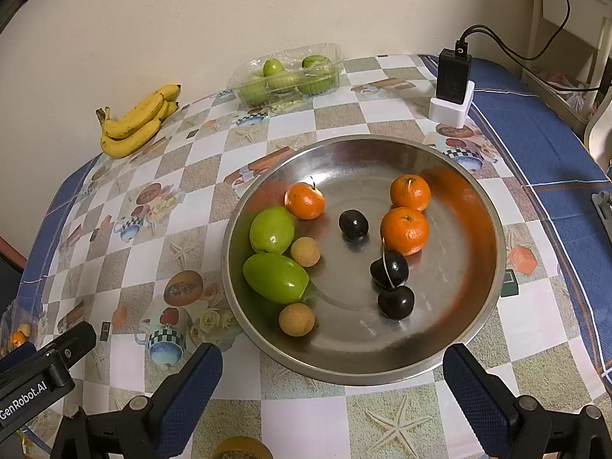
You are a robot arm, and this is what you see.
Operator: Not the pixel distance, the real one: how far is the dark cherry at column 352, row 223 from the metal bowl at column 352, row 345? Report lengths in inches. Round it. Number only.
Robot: 4
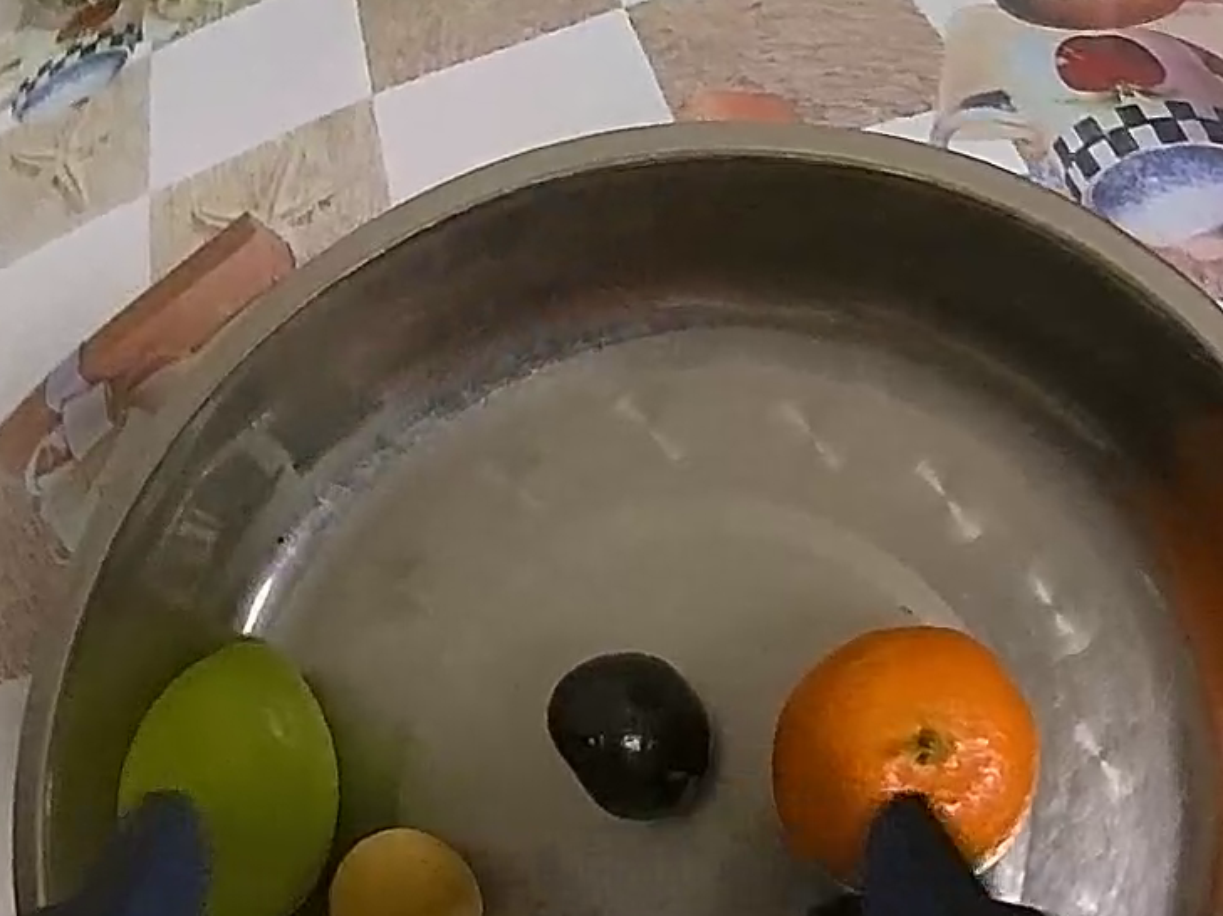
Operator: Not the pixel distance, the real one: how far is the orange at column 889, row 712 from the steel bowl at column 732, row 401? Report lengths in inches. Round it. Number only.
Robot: 3
